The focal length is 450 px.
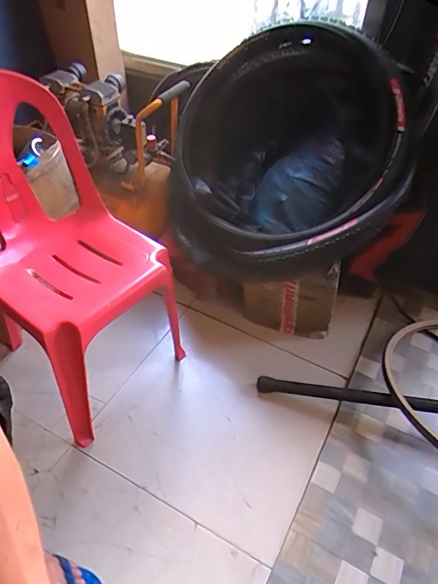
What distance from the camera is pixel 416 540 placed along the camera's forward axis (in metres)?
1.071

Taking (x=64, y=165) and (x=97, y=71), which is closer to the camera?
(x=64, y=165)

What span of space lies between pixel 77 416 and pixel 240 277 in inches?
23.52

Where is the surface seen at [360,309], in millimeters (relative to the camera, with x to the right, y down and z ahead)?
(498, 63, 1587)

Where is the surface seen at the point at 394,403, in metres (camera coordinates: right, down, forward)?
(0.472, 0.300, 1.216)

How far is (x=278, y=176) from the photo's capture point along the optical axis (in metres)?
1.354

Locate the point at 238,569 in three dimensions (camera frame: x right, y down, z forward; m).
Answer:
(0.044, 0.630, 1.023)

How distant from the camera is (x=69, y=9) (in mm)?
1480

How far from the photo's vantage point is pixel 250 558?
3.397ft

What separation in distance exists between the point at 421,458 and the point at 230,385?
0.555 meters

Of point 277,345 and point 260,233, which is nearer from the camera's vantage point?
point 260,233

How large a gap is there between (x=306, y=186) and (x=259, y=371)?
563 mm

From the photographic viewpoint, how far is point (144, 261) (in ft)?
3.678

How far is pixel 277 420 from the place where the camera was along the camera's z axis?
1.275 m

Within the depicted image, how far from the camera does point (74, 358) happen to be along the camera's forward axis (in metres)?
1.013

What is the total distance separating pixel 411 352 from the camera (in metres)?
1.411

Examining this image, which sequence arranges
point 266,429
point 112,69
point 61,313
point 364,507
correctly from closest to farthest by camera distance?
point 61,313 → point 364,507 → point 266,429 → point 112,69

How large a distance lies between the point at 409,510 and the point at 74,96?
1.527 meters

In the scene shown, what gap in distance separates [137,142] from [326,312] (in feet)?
2.583

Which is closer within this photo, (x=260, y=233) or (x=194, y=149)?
(x=260, y=233)

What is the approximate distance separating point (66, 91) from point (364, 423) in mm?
1359

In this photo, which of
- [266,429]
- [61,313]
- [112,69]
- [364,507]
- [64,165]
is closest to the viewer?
[61,313]

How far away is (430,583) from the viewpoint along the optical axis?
1009mm
